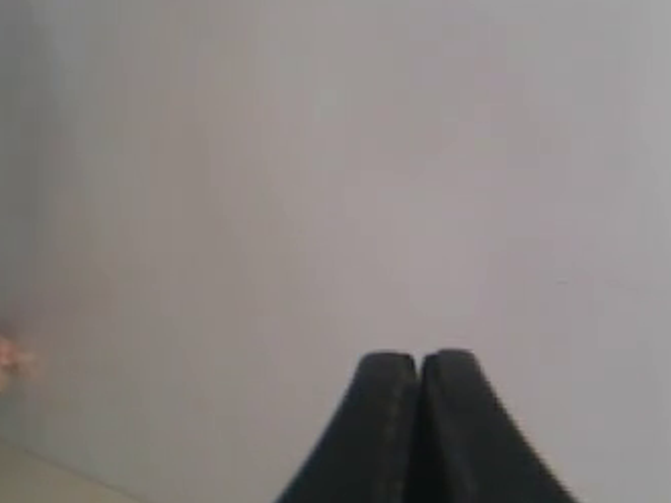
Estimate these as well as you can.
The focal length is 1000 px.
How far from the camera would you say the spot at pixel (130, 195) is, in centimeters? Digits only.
120.9
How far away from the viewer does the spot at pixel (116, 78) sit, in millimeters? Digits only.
1195
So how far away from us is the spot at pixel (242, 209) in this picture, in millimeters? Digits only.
1087
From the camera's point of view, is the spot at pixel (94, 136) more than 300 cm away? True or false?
false
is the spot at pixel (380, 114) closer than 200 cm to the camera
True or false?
true
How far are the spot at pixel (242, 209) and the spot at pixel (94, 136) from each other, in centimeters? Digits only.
26.5
